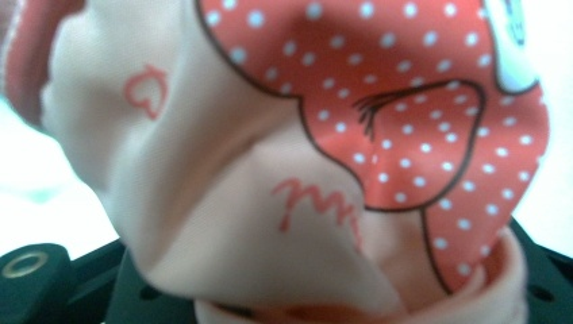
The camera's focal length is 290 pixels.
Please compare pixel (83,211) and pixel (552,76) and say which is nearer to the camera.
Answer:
pixel (83,211)
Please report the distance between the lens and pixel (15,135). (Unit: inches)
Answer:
approx. 12.7 inches
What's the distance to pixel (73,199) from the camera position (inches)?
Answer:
approx. 11.8 inches
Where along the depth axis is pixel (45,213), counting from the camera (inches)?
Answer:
approx. 11.6 inches
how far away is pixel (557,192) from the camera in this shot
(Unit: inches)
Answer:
approx. 11.9 inches
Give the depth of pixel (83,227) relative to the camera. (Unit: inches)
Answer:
approx. 11.4 inches
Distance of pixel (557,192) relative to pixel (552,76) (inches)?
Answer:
approx. 5.6 inches
